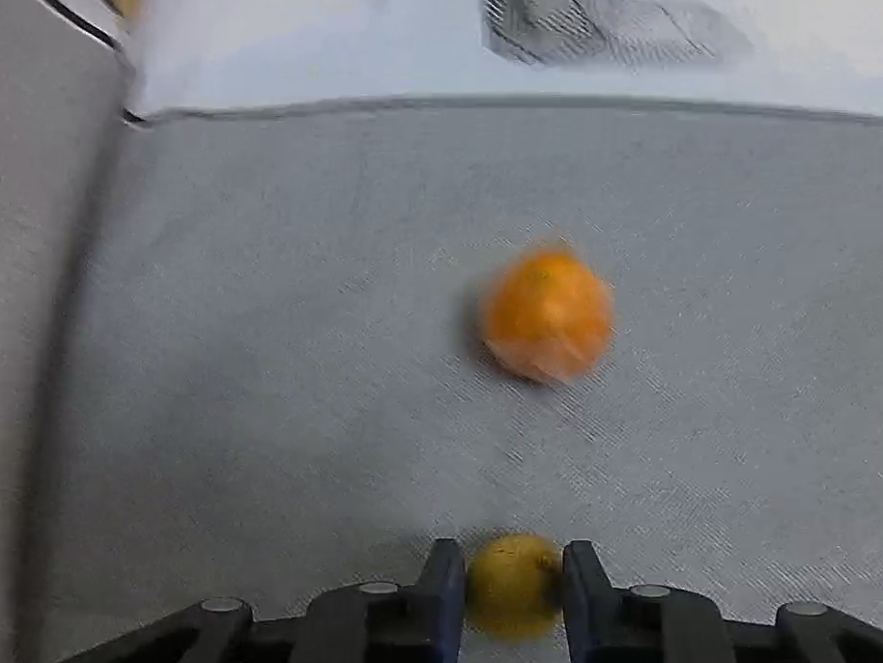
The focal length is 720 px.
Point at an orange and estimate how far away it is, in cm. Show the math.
Location: (547, 316)
Opposite edges: (501, 368), (592, 270)
Size in pixels = sqrt((592 - 501)**2 + (368 - 270)**2) = 134 px
Actual size ~ 3.8 cm
Distance = focal length * actual size / size in pixels = 720 * 3.8 / 134 = 20.4 cm
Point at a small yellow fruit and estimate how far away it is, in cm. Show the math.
Location: (512, 596)
Opposite edges: (512, 642), (514, 533)
Size in pixels = sqrt((514 - 512)**2 + (642 - 533)**2) = 109 px
Actual size ~ 2.4 cm
Distance = focal length * actual size / size in pixels = 720 * 2.4 / 109 = 15.9 cm
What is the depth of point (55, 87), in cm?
19.1
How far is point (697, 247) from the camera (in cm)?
25.1
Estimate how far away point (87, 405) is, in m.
0.209
